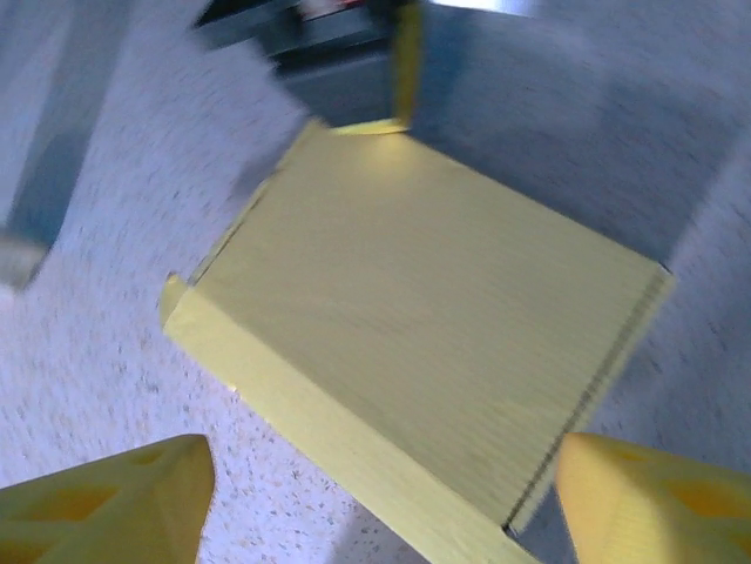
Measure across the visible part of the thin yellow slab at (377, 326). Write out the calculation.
Physical size: about 19.9 cm
Edge pixels: (217, 245), (576, 428)
Size in the image = sqrt((576 - 217)^2 + (428 - 245)^2) = 403 px
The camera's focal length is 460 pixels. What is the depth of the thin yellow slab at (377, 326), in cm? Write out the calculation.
Distance = focal length * physical size / size in the image = 460 * 19.9 / 403 = 22.7 cm
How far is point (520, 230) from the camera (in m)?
0.219
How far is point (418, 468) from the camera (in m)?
0.201
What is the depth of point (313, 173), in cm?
25.2
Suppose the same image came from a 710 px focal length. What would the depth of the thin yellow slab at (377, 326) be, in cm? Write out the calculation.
Distance = focal length * physical size / size in the image = 710 * 19.9 / 403 = 35.1 cm
